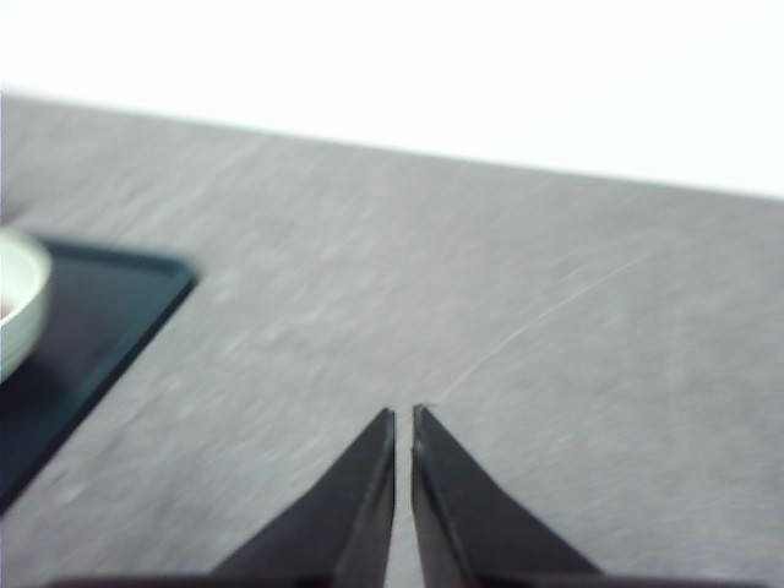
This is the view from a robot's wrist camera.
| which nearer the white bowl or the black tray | the white bowl |
